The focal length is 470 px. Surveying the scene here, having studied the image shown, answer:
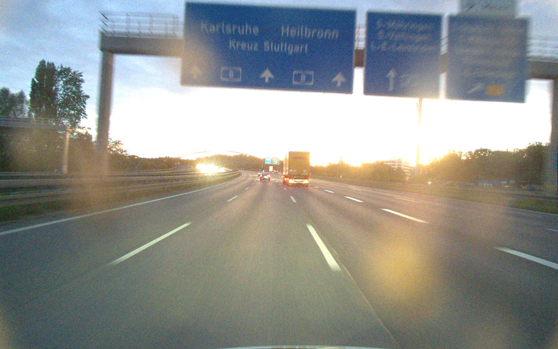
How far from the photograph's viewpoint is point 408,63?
2427cm

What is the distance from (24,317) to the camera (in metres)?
4.98

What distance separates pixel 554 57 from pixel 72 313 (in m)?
26.4

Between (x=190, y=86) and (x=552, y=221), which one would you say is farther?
(x=190, y=86)

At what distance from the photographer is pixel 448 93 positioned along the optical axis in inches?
953

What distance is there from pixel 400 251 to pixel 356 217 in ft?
23.9

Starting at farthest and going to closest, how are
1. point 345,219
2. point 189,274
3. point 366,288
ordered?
point 345,219, point 189,274, point 366,288

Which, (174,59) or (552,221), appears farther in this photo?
(174,59)

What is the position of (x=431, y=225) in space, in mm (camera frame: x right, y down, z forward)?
(4536, 1565, 14410)

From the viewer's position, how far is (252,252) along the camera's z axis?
9.18 meters

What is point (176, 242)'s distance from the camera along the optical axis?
10.4m

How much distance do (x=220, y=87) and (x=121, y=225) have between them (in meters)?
12.2

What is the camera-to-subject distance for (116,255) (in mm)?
8657

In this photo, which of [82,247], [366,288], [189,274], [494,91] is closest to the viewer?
[366,288]

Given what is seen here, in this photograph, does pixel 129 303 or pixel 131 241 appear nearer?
pixel 129 303

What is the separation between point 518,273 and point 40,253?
28.0 ft

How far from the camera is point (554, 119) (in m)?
24.9

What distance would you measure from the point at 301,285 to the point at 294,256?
214 cm

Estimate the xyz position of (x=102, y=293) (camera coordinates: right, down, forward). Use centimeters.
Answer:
(-232, 148, 599)

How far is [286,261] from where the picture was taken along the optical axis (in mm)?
8437

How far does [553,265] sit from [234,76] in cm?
1893

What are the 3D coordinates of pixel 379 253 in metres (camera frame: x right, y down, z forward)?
(1.88, 1.52, 9.17)

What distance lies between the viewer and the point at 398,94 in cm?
2425
